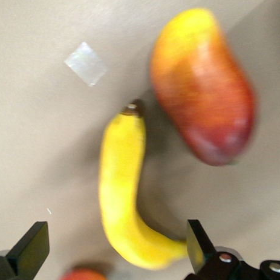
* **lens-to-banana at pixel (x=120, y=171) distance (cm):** 19.4
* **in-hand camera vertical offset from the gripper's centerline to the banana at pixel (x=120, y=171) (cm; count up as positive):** 3.1
